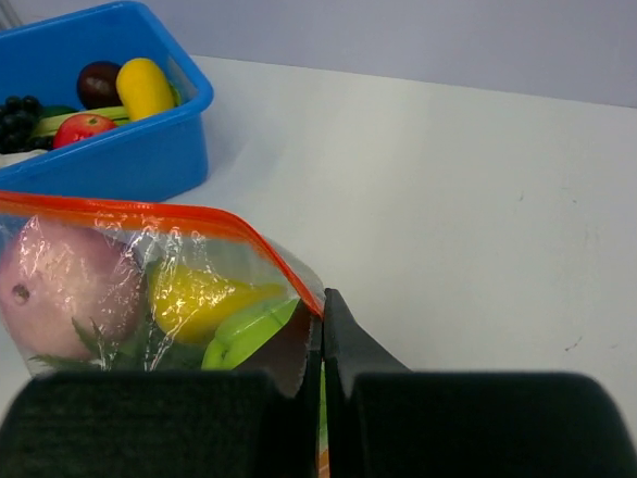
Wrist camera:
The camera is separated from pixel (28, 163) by 38.7 cm.
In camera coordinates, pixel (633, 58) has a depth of 54.5 cm.
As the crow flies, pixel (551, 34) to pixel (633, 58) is 11.0 cm.
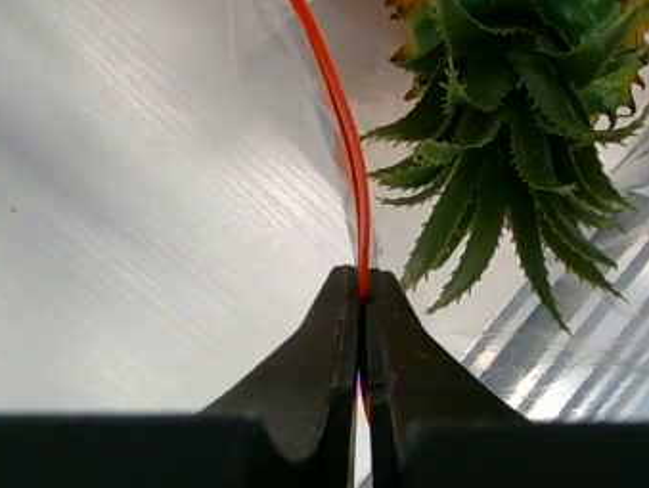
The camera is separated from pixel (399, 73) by 32.8 cm.
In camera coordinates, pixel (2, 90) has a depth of 27.5 cm.
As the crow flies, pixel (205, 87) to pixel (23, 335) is 12.0 cm.
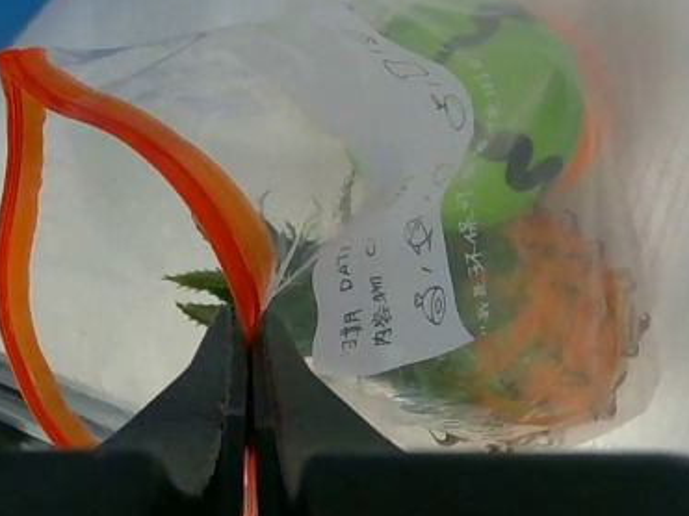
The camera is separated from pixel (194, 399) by 9.5 cm.
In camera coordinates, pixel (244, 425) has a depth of 9.2 cm.
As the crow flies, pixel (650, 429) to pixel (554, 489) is 37.0 cm.
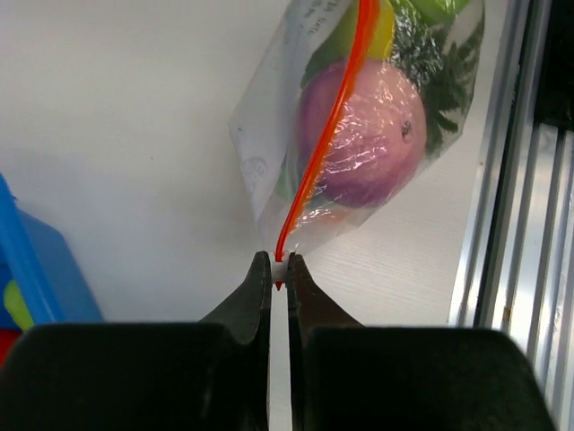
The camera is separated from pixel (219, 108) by 39.7 cm.
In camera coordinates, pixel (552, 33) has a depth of 42.1 cm.
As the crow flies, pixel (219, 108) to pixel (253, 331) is 36.5 cm.
